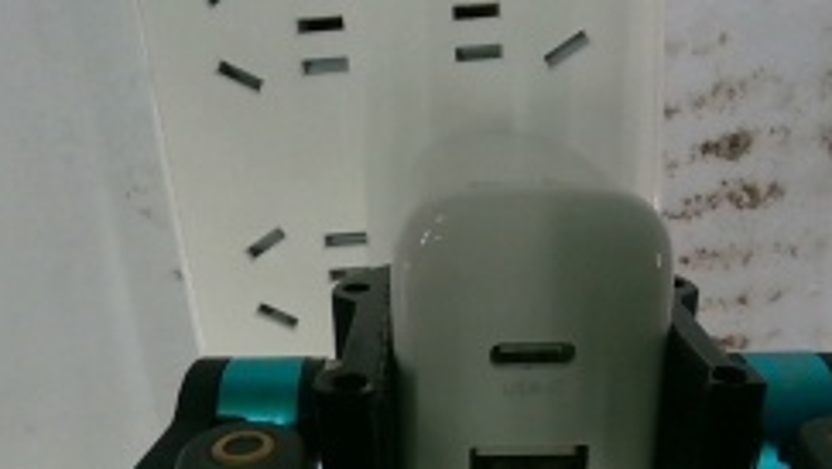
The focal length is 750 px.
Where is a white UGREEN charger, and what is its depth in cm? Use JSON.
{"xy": [532, 255], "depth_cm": 8.7}
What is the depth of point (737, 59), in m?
0.147
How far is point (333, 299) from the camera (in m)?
0.122
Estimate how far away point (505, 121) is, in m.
0.124
